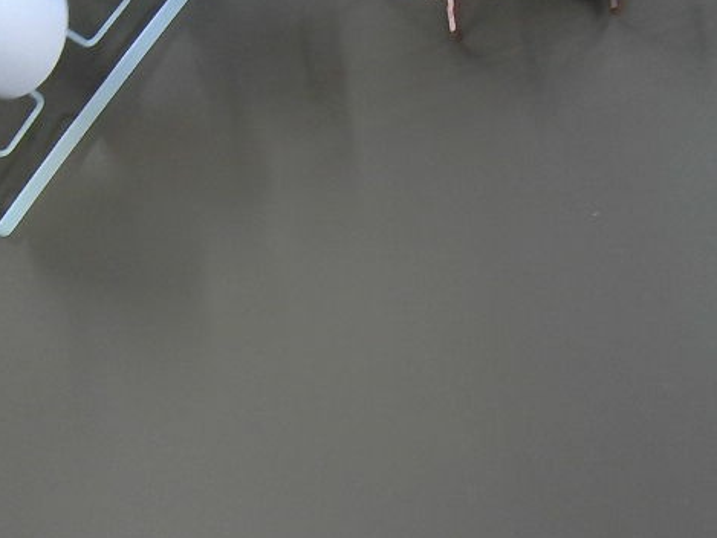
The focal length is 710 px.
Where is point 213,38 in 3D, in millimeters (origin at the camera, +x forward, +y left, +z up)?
(442, 88, 140)

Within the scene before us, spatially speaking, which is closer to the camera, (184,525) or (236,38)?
(184,525)

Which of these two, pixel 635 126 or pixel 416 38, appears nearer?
pixel 635 126

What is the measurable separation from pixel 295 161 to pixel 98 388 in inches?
7.11

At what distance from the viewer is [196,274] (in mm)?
425

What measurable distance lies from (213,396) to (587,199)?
24.1 centimetres

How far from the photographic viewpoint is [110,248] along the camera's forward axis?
1.430 feet

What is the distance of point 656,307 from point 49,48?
336mm

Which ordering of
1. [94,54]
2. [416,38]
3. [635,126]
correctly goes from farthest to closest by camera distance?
[94,54] → [416,38] → [635,126]

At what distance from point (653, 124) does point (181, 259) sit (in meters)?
0.280

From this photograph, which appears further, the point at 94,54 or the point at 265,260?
the point at 94,54

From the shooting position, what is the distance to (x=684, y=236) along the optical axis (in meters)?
0.383

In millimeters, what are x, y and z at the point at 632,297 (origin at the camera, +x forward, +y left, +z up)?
(383, -148, -15)

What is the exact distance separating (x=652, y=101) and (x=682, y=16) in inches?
2.01

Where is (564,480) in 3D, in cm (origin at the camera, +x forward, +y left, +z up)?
(37.7, -11.1, -11.4)

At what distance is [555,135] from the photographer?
0.401 meters

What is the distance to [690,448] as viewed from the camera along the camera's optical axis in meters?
0.369

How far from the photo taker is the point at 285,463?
0.402 meters

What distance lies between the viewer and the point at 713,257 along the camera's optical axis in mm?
379

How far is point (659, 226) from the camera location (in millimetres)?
386

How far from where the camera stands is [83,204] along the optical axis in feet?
1.452

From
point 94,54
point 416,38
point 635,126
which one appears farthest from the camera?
point 94,54

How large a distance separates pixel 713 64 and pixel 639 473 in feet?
0.739
